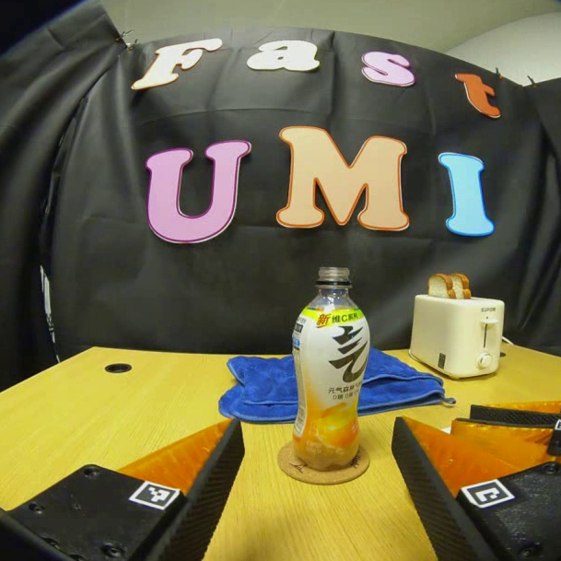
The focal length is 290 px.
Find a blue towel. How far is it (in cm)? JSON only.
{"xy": [259, 402], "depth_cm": 35.7}
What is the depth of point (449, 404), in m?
0.382
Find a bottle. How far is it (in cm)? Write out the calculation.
Location: (333, 339)
Edges: (295, 368), (365, 368)
Size in pixels = 365 − 295 = 70 px
Physical size ≈ 5.5 cm
Depth = focal length × physical size ÷ size in pixels = 290 × 5.5 ÷ 70 = 22.8 cm
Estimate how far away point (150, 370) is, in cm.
47.8
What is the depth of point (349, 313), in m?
0.218
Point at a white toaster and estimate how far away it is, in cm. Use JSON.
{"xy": [455, 323], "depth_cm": 50.2}
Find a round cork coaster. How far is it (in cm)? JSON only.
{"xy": [324, 477], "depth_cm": 21.5}
